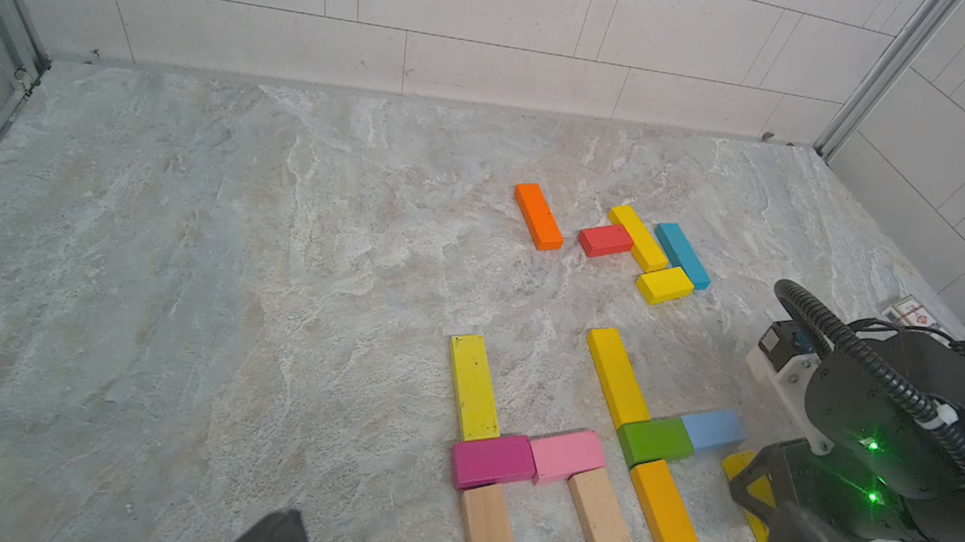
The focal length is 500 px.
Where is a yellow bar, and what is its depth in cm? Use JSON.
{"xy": [469, 348], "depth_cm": 42.5}
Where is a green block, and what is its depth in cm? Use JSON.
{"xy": [658, 438], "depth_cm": 42.0}
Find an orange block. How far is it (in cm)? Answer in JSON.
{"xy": [543, 228], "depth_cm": 54.4}
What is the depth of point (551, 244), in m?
0.54
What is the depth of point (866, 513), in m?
0.32
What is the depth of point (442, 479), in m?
0.36
